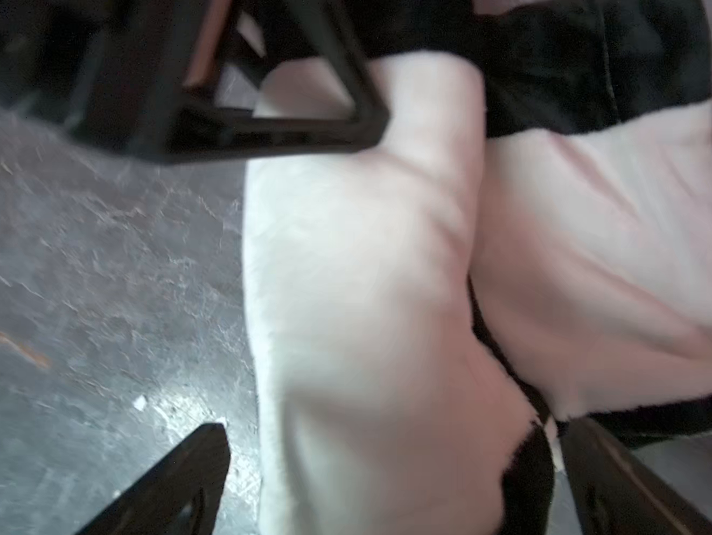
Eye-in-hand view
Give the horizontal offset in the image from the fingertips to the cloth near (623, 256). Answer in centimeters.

Best guess: 11.4 cm right.

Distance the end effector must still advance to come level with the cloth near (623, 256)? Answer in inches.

That'd be 3.8 in.

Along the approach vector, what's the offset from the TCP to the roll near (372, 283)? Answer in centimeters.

Around 3.6 cm to go.

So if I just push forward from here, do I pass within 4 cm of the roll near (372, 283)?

yes

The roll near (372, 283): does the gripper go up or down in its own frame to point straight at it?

You'd move up.

